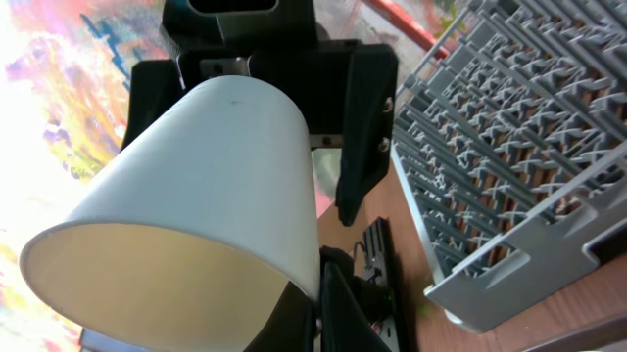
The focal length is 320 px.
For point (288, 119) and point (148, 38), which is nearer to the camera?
point (288, 119)

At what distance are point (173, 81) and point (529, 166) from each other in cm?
43.7

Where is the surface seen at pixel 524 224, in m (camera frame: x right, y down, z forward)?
(0.201, 0.047, 0.296)

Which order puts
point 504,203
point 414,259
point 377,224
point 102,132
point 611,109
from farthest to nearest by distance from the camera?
1. point 102,132
2. point 377,224
3. point 414,259
4. point 504,203
5. point 611,109

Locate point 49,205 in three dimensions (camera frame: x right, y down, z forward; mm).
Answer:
(-1017, 122, 1224)

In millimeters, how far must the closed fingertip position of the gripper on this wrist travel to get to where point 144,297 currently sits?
63

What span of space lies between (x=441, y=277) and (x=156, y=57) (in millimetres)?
903

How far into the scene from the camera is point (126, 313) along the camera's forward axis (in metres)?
0.108

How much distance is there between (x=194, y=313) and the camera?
0.120m

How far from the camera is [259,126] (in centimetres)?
10.9

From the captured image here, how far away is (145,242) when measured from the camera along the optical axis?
0.373ft

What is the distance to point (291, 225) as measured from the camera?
86mm

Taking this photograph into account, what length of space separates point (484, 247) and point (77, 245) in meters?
0.339

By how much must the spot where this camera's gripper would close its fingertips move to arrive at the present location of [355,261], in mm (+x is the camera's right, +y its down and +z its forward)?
(99, 160, 615)

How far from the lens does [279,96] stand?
13.6cm

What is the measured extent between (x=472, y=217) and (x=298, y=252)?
0.393 m

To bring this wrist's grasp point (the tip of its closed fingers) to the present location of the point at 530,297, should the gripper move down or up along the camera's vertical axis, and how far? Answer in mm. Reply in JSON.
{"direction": "down", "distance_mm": 100}

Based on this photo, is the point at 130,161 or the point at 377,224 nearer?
the point at 130,161

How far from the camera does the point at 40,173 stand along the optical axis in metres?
1.146

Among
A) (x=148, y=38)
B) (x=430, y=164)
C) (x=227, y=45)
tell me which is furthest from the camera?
(x=148, y=38)

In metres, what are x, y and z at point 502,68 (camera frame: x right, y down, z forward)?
(0.322, -0.178, 0.530)

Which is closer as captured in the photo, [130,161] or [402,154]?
[130,161]

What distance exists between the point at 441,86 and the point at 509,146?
0.270 m

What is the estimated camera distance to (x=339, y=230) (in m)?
0.895

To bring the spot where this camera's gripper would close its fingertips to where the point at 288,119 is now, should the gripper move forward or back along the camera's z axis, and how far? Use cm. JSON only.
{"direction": "forward", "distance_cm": 3.2}

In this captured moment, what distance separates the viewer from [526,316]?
34.9 centimetres

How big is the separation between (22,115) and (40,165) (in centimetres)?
19.3
